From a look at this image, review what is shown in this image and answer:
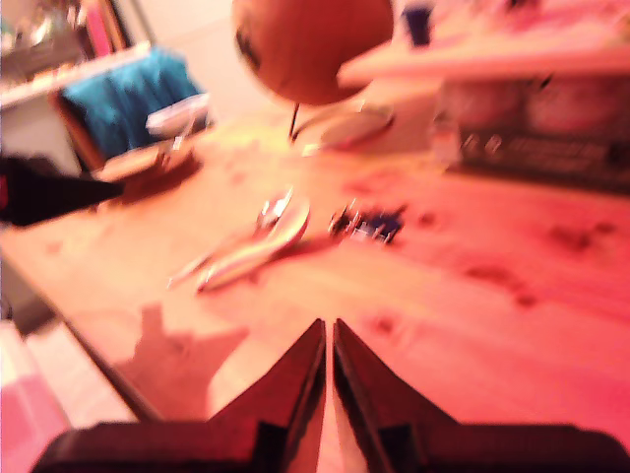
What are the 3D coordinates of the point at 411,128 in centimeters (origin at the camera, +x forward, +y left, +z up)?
(70.3, -14.3, 16.9)

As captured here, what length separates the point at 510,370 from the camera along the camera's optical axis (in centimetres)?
29.2

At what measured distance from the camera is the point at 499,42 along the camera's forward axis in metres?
0.445

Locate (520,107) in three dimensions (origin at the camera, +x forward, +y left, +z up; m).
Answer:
(0.466, -0.206, 0.133)

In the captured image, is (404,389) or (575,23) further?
(575,23)

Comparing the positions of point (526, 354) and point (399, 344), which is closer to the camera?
point (526, 354)

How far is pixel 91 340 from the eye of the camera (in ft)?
1.482

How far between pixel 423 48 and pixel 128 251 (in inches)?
17.89

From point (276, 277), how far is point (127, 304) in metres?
0.172

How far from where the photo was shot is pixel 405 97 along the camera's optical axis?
85.1cm

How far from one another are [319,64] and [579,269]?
1.475 feet

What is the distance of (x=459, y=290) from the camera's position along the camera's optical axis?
14.43 inches

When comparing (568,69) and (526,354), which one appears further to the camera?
(568,69)

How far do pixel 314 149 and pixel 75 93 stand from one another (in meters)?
0.828

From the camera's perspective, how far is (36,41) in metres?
2.367

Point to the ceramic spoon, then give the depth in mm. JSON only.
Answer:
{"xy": [258, 247], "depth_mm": 496}

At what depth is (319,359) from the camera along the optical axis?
10.5 cm

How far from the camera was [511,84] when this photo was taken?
1.495 feet
